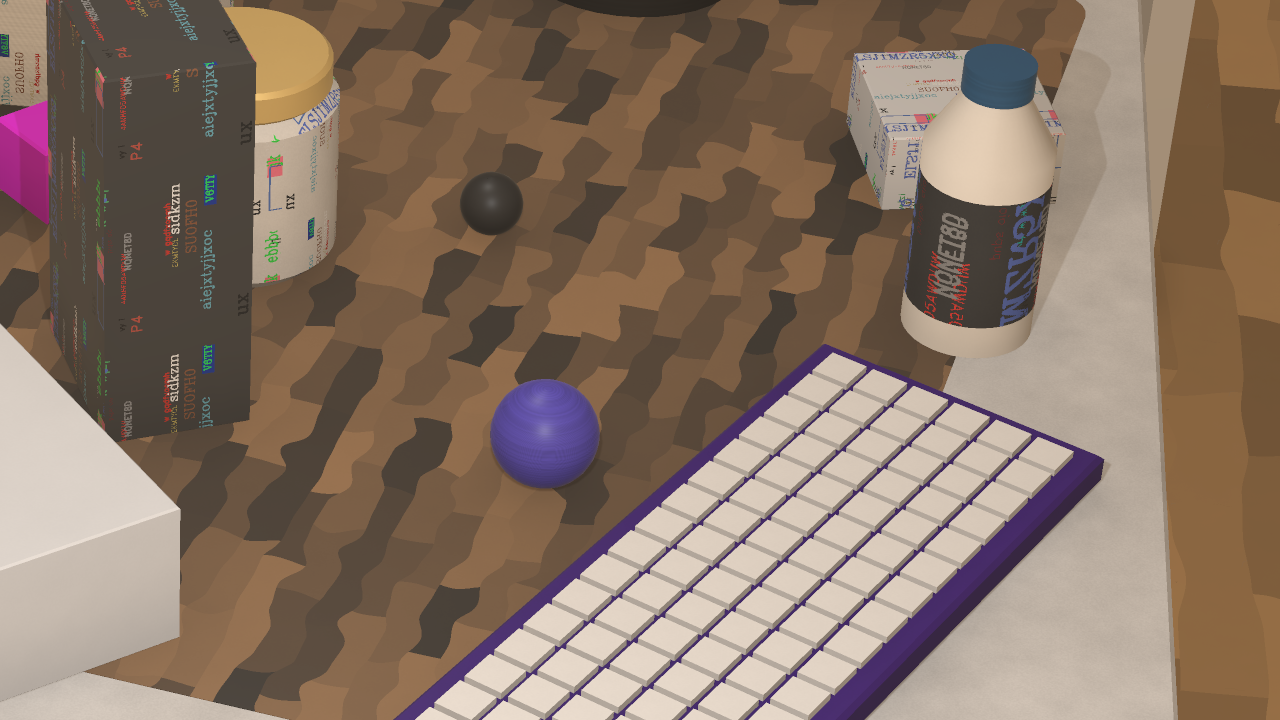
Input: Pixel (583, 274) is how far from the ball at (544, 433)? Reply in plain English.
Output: The estimated distance from pixel (583, 274) to the ball at (544, 433) is 17 centimetres.
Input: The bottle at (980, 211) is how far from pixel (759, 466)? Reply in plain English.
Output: The estimated distance from the bottle at (980, 211) to pixel (759, 466) is 15 centimetres.
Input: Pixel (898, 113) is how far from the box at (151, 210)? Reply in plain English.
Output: The estimated distance from pixel (898, 113) to the box at (151, 210) is 38 centimetres.
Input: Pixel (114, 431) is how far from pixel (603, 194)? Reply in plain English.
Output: The estimated distance from pixel (114, 431) to pixel (603, 194) is 28 centimetres.
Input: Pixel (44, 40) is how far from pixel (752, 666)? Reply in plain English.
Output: The estimated distance from pixel (44, 40) to pixel (752, 666) is 49 centimetres.
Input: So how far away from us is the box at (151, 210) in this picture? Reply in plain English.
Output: Along the camera's viewing axis, the box at (151, 210) is 156 centimetres out.
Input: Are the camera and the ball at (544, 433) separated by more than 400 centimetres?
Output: Nope.
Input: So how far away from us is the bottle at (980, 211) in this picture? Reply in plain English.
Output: From the viewpoint of this photo, the bottle at (980, 211) is 167 centimetres away.
